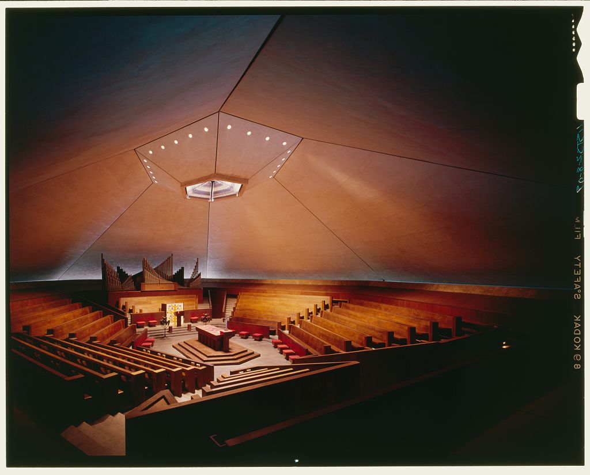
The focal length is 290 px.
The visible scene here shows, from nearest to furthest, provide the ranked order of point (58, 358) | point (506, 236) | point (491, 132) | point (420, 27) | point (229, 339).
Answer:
point (420, 27)
point (491, 132)
point (58, 358)
point (506, 236)
point (229, 339)

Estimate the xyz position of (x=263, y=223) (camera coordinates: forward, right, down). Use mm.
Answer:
(8445, -899, -396)

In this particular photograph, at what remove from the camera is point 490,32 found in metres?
1.73

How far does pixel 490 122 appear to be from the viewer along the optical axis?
2516 mm

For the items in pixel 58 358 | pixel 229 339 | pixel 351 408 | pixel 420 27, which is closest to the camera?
pixel 351 408

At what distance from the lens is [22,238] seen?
5852mm

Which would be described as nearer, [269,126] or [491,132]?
[491,132]

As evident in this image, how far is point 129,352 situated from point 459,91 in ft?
18.2

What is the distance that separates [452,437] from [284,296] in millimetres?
7703

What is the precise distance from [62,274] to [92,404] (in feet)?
24.6

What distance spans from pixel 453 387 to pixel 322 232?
6045mm

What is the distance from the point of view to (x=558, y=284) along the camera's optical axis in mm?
4883

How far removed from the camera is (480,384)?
1989 mm

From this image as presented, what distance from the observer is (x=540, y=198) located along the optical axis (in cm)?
370

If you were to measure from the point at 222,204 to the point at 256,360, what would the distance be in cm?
447

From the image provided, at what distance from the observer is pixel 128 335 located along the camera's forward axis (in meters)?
6.83

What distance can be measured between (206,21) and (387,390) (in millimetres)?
2434

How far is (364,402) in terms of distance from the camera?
1495mm

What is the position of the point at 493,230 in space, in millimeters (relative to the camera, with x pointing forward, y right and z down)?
(4723, 3179, -120)

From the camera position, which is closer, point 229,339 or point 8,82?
point 8,82

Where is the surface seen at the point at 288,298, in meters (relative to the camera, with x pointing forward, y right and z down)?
(9.05, -0.20, 1.88)

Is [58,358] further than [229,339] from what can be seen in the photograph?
No

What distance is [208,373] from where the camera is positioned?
4.50 m
